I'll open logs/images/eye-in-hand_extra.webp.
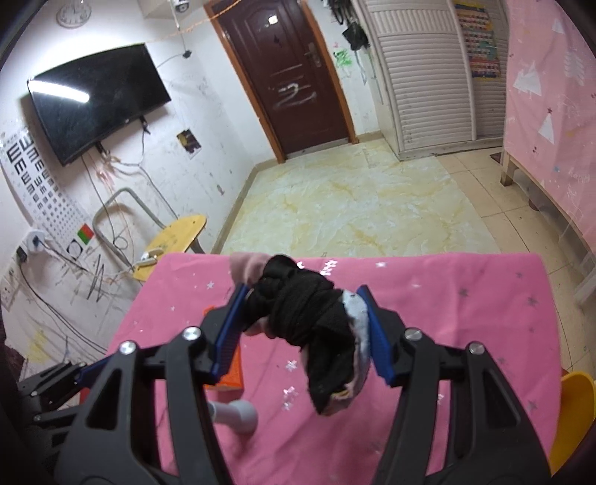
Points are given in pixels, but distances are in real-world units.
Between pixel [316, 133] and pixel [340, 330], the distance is 242 centimetres.
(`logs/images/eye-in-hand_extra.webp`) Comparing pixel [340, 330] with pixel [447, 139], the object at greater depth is pixel [447, 139].
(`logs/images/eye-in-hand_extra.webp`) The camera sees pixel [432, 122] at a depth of 142 centimetres.
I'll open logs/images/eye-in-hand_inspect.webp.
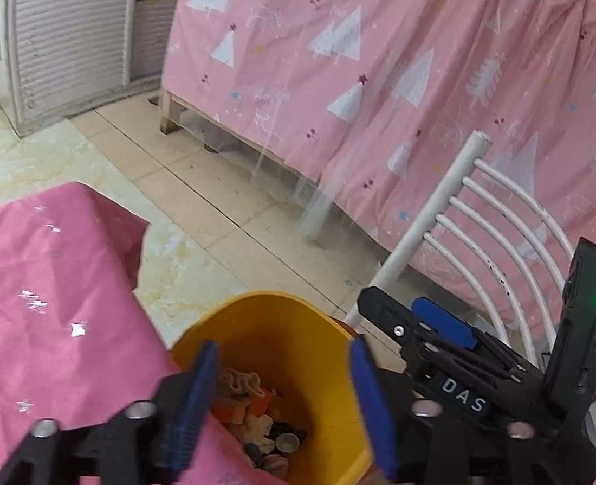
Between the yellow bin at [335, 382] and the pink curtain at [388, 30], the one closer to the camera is the yellow bin.
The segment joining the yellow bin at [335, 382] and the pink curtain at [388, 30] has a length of 103 centimetres.
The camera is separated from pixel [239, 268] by 117 centimetres.
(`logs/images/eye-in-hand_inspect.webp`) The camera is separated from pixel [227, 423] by 42 centimetres.
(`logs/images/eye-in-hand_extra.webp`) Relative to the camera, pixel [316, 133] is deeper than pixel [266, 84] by 34 centimetres.
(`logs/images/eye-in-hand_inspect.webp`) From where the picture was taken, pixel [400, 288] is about 131 centimetres away.
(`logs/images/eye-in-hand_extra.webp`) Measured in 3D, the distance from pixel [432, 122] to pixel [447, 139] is 21 centimetres.
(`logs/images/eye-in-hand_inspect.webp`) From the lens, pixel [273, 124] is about 121 centimetres away.
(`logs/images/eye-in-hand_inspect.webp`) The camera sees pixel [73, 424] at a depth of 13 centimetres.
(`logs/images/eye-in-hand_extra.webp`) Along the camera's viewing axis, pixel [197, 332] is 7 centimetres out.
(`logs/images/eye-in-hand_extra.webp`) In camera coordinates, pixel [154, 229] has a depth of 108 centimetres.
